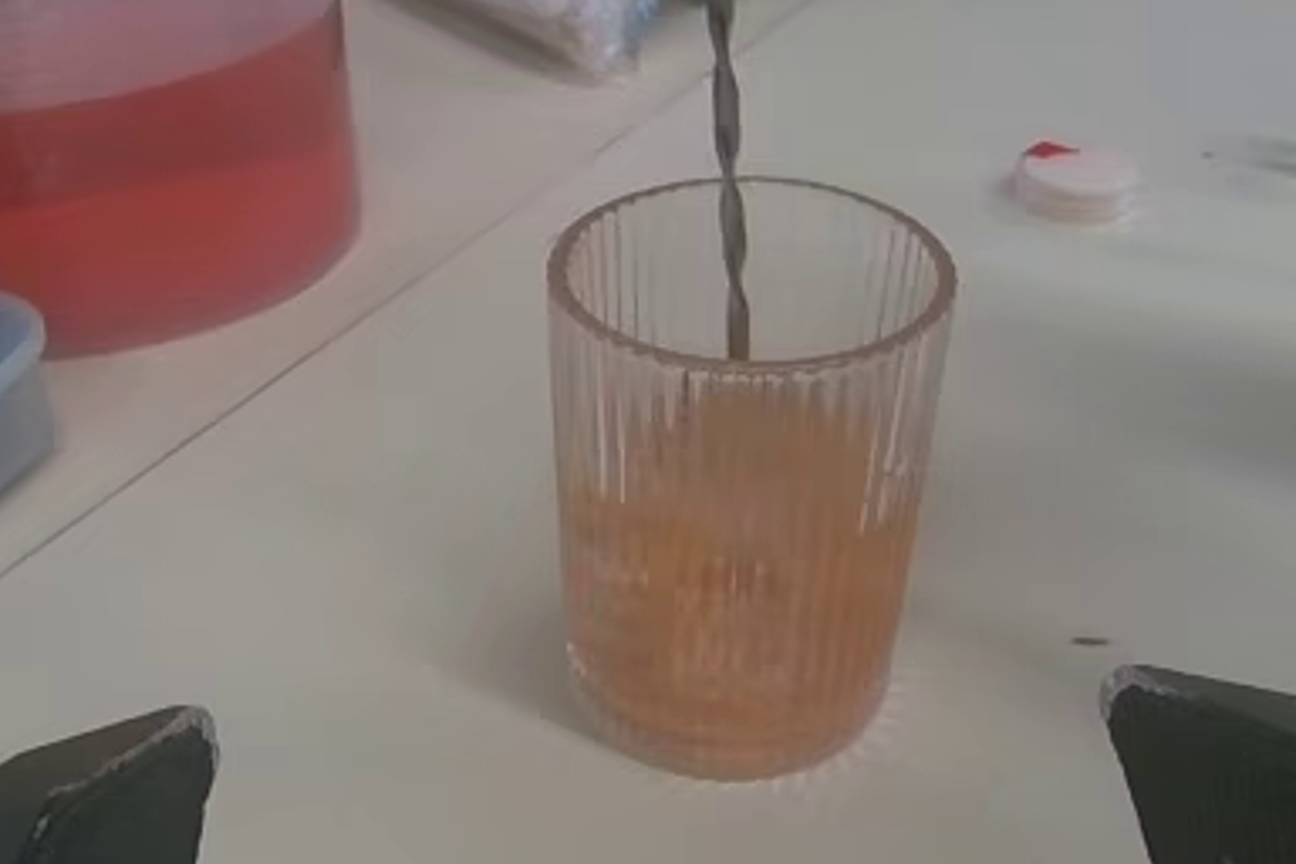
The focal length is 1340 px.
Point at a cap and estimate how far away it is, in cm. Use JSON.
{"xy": [1071, 180], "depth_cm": 41.7}
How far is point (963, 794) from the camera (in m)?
0.250
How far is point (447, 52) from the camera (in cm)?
55.6
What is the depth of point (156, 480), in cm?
34.8
